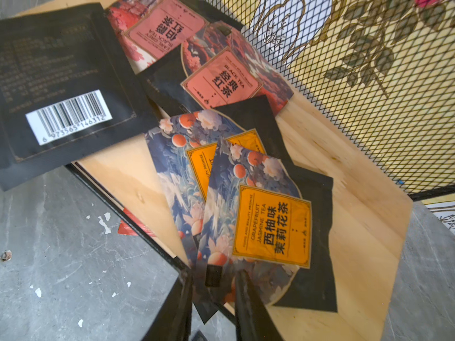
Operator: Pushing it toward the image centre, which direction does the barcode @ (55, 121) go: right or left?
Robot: right
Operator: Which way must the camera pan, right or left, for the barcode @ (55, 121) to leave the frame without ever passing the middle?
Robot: right
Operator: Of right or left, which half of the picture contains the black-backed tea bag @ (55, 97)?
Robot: left
